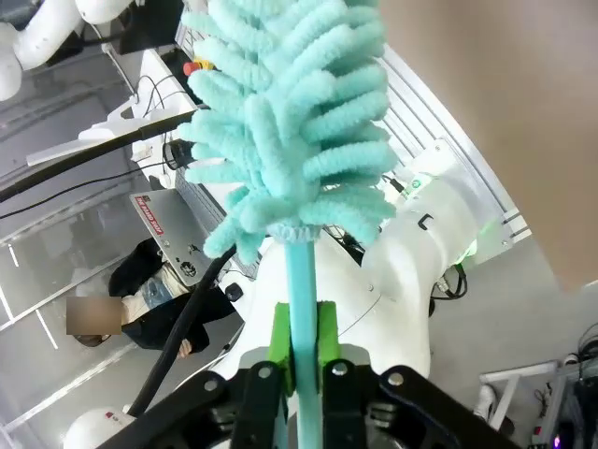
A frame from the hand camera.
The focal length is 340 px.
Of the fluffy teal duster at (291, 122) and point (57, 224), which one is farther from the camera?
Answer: Point (57, 224).
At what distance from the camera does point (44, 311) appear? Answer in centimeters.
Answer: 193.4 centimeters.
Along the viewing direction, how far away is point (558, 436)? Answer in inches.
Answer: 42.1 inches.
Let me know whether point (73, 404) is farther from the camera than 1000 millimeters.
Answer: Yes.
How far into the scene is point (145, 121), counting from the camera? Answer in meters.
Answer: 0.872 meters.
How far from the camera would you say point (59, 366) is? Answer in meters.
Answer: 1.816 meters.
